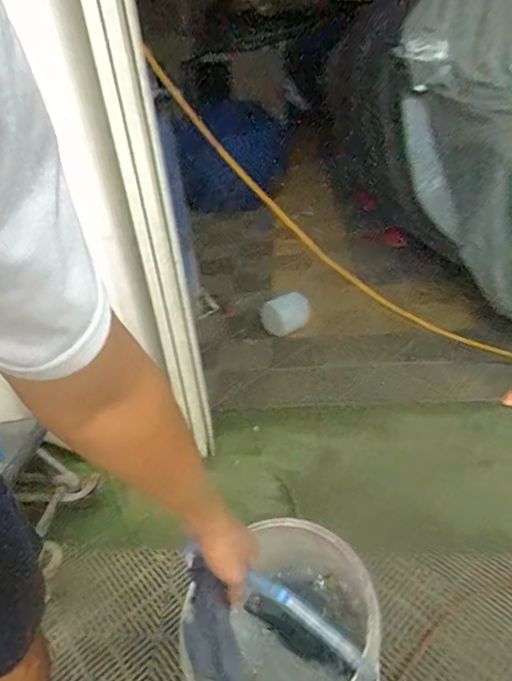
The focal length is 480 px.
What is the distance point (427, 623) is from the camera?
98.5 centimetres

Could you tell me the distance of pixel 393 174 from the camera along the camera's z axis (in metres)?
2.16

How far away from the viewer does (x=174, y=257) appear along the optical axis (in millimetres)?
1089

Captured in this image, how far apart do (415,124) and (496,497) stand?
1.41m

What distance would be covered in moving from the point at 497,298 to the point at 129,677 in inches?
60.80

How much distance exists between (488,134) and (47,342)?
5.692 feet

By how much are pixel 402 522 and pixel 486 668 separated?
0.35 m

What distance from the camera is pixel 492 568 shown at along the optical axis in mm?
1072

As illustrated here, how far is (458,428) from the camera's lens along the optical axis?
4.841ft

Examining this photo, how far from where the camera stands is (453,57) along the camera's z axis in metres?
1.74

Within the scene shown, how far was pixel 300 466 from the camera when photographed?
1.44 meters

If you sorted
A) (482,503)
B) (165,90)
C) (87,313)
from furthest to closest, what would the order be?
(165,90) > (482,503) > (87,313)

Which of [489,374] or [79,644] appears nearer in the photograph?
[79,644]

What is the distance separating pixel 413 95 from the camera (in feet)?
6.43

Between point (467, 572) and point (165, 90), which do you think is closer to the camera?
point (467, 572)

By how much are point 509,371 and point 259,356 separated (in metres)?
0.86

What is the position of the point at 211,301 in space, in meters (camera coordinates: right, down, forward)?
(-0.188, -0.164, 2.040)

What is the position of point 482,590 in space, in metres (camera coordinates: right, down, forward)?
(0.493, 0.545, 1.031)

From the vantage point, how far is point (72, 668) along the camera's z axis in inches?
37.48

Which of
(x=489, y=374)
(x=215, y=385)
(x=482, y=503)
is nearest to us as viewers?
(x=482, y=503)

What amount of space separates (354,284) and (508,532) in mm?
873

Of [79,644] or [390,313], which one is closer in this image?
[79,644]

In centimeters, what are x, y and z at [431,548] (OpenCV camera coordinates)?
(41.6, 49.5, 112.9)
